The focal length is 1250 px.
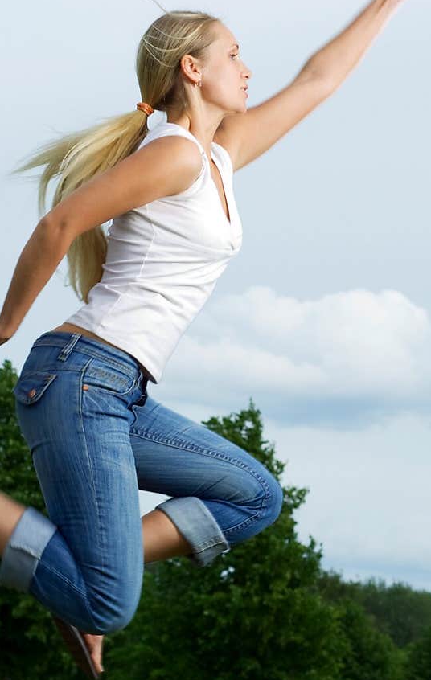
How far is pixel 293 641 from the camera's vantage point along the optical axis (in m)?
39.0

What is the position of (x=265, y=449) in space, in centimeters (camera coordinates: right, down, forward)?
(160, 349, 3971)

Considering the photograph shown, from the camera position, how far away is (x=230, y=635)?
126 feet

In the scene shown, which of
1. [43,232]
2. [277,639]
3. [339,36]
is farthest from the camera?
[277,639]

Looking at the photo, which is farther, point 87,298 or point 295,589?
point 295,589

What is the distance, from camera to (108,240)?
4653mm

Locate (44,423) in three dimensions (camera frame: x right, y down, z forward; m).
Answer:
(-0.59, 0.29, 4.32)

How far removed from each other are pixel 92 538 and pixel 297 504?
35972 mm

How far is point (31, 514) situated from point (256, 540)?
115 feet

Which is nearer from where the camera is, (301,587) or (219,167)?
(219,167)

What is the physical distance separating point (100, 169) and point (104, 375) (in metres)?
0.87

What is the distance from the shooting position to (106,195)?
4227mm

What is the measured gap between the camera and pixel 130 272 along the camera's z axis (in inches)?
177

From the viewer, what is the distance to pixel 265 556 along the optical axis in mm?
38564

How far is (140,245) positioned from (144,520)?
1111mm

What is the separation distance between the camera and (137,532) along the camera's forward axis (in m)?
4.41

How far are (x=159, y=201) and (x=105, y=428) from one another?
2.76ft

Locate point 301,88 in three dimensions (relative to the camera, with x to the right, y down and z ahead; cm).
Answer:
(37, -109, 540)

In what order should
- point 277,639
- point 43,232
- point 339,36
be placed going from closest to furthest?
point 43,232
point 339,36
point 277,639

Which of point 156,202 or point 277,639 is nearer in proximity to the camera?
point 156,202

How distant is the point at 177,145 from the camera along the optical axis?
14.5 feet

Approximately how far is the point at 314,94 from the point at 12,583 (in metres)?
2.44

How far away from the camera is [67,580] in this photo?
174 inches
